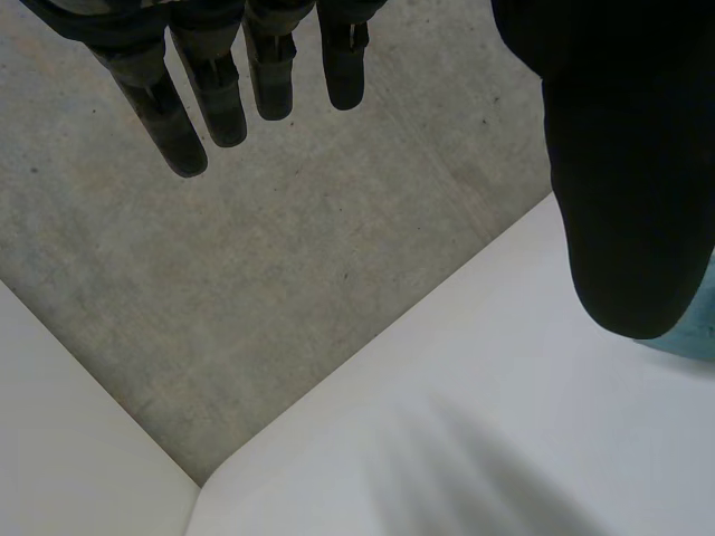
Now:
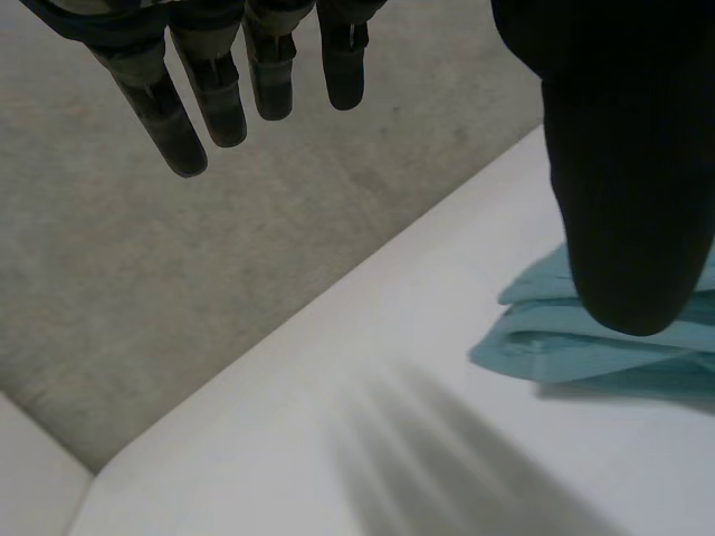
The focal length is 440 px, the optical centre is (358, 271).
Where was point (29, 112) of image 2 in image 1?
[140, 124]
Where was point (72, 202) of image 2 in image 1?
[177, 210]
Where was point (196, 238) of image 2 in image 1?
[295, 242]
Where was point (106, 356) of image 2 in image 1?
[209, 365]
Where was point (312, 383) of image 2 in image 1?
[439, 389]
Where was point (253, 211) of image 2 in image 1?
[351, 213]
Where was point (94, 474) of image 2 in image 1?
[199, 484]
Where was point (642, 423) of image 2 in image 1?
out of view
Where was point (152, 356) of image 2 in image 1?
[253, 365]
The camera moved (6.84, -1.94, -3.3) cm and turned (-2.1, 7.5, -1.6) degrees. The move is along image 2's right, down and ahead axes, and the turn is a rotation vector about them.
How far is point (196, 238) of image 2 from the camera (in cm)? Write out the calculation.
In image 1: (295, 242)
Lens distortion: small
With the camera's turn undone = (295, 242) rotated by (2.1, -7.5, 1.6) degrees = (236, 222)
Shift in x = 236 - 196 = 40 px
Pixels from centre = 236 - 358 = -122 px
Depth = (focal length · move right - pixels from centre · move ahead) / shift = (440 · 6.84 - (-122) · (-3.3)) / 40 = (3009.6 - 402.6) / 40 = 2607 / 40 = 65.2 cm
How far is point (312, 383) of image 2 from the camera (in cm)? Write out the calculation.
In image 1: (439, 389)
Lens distortion: small
With the camera's turn undone = (439, 389) rotated by (2.1, -7.5, 1.6) degrees = (377, 372)
Shift in x = 377 - 312 = 65 px
Pixels from centre = 377 - 358 = 19 px
Depth = (focal length · move right - pixels from centre · move ahead) / shift = (440 · 6.84 - 19 · (-3.3)) / 65 = (3009.6 - (-62.7)) / 65 = 3072.3 / 65 = 47.3 cm
